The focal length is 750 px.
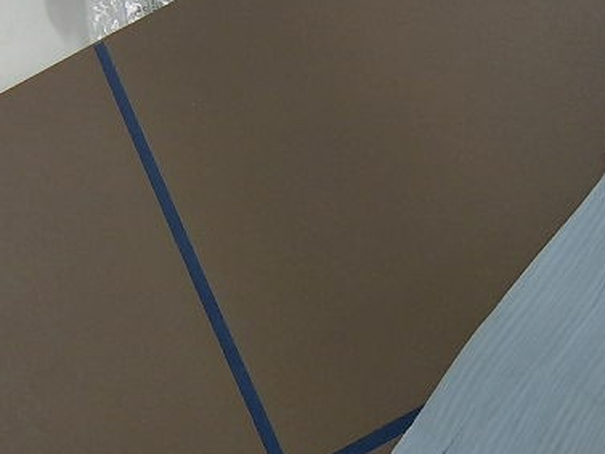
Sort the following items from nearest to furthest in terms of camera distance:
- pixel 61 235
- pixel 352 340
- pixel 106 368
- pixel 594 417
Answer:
pixel 594 417 < pixel 352 340 < pixel 106 368 < pixel 61 235

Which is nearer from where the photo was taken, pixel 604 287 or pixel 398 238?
pixel 604 287

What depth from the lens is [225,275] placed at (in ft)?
1.81

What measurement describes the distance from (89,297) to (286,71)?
9.16 inches

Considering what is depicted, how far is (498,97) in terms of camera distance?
1.803 ft

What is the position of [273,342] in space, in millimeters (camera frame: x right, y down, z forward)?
(-20, 81, 526)

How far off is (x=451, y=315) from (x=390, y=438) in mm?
91

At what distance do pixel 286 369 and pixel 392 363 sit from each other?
0.240 feet

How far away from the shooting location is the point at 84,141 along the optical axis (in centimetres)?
61.8

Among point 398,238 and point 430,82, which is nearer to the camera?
point 398,238

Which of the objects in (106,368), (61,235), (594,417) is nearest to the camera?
(594,417)

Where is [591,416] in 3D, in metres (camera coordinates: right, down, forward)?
(0.180, 0.118, 0.462)

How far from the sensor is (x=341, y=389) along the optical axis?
0.50m

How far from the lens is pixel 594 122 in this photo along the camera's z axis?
1.726 ft

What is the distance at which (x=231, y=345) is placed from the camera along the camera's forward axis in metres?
0.53

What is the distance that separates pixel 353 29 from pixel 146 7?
0.810 ft

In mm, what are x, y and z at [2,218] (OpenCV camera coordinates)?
(-240, -7, 609)

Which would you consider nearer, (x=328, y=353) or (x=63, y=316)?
(x=328, y=353)

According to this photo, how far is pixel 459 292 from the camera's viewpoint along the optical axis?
1.667 feet

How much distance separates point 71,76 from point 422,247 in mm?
338

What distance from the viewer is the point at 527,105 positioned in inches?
21.36

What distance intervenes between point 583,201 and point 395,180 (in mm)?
132

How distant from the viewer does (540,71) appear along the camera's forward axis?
21.61 inches
